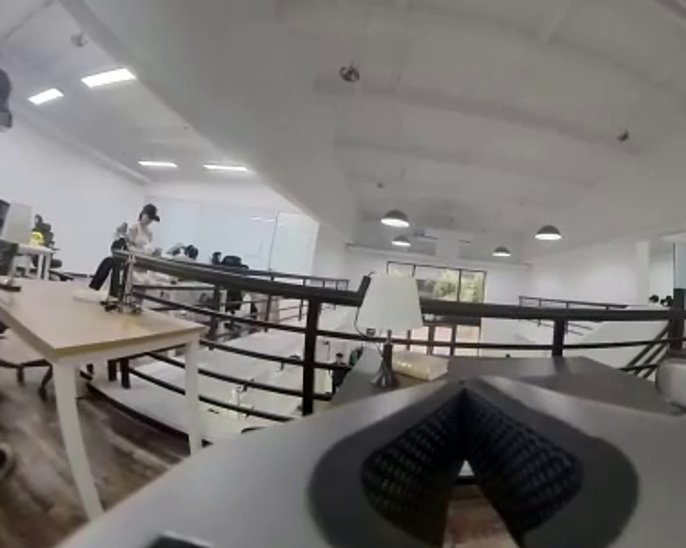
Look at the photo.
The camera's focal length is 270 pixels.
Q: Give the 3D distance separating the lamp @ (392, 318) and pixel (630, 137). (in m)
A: Roughly 4.492 m in a straight line.
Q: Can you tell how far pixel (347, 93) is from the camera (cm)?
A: Its depth is about 343.6 cm.
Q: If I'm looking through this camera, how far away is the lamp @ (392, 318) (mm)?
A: 926 mm or so.
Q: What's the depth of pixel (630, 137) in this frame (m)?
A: Looks like 2.150 m.
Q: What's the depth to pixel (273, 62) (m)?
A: It's 2.697 m away.
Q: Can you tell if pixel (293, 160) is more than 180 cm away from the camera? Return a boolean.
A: True
